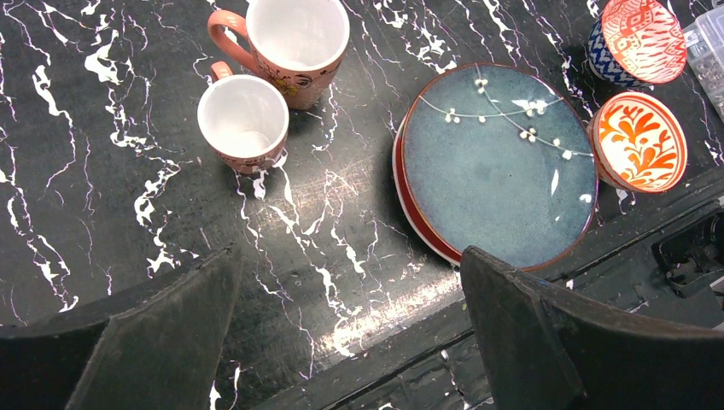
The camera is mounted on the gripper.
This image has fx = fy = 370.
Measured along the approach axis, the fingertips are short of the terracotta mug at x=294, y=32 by 21.7 cm.
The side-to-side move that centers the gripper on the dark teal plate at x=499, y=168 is 15.0 cm to the right.
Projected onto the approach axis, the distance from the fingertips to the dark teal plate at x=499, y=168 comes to 19.1 cm.
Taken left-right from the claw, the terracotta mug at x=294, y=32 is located 4.6 cm to the left.
